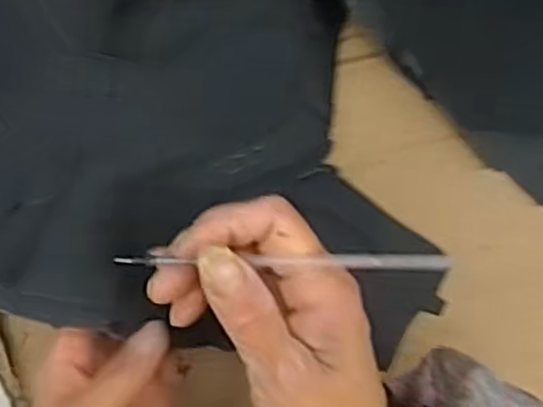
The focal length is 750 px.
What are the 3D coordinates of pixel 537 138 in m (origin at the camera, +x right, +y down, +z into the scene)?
(0.134, -0.034, 0.410)

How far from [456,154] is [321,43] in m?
0.10

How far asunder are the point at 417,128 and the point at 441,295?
9.1 centimetres

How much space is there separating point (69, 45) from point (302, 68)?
11.6 cm

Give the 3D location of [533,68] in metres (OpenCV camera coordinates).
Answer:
(0.124, -0.066, 0.386)

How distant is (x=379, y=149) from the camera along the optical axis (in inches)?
16.00

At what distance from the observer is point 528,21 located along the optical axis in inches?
14.39

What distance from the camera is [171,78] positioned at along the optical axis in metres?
0.34

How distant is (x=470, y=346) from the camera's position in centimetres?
42.7

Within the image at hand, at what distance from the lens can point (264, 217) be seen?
0.921 ft

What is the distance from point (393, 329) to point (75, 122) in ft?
0.68

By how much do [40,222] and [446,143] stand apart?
21.5 cm

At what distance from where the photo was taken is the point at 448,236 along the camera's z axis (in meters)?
0.42

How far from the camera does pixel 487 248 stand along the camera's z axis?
16.70 inches

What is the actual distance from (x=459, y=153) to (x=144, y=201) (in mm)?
173

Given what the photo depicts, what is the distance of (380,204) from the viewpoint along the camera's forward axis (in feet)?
1.35

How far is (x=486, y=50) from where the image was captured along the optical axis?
14.66 inches

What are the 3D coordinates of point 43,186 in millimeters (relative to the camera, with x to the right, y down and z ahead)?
(-108, -8, 342)
